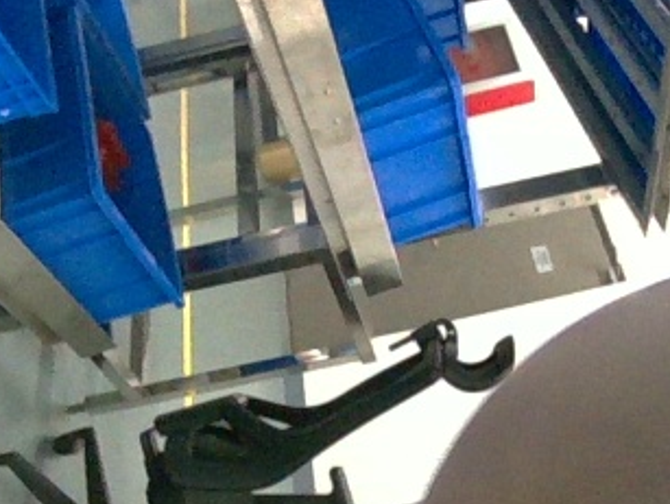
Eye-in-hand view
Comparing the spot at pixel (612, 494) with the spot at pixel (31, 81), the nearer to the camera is the spot at pixel (612, 494).
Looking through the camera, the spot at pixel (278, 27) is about 105 cm away.
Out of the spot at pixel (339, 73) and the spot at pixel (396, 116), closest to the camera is the spot at pixel (339, 73).
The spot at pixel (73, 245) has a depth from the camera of 152 cm.
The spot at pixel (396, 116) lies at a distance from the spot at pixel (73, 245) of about 59 cm.
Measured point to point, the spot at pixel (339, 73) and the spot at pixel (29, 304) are 72 cm apart.
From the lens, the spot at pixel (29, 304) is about 151 cm away.
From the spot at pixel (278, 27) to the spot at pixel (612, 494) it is 102 cm.
